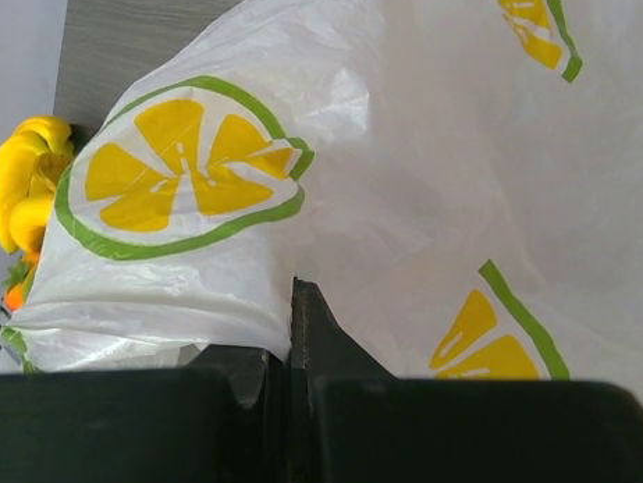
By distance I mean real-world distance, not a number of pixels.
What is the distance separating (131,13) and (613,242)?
50.4cm

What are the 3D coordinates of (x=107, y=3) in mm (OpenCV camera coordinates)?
(-236, -263, 583)

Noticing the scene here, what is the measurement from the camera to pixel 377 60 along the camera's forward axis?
0.201 m

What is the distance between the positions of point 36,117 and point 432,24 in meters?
0.483

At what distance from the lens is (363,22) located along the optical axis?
0.668ft

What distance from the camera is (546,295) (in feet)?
0.900

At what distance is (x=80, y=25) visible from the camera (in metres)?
0.623

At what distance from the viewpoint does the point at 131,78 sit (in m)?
0.560

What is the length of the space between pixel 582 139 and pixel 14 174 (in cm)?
56.0

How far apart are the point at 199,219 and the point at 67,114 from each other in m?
0.594

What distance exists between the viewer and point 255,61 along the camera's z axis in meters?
0.192

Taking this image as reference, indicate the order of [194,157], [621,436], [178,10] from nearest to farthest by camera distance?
[621,436] → [194,157] → [178,10]

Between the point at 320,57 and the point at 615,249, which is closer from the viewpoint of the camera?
the point at 320,57

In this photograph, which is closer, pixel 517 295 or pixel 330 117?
pixel 330 117

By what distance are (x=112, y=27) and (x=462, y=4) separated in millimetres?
470

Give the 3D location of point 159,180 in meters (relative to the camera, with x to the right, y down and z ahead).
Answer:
(-0.048, -0.018, 0.159)

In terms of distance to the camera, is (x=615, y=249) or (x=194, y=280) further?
(x=615, y=249)

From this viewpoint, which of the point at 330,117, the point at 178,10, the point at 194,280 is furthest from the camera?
the point at 178,10

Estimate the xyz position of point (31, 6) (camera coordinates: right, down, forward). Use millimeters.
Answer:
(-374, -303, 674)

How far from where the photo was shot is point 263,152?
0.177m

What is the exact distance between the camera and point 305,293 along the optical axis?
12.8cm

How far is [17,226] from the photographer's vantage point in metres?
0.573

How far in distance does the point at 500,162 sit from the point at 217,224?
0.171m
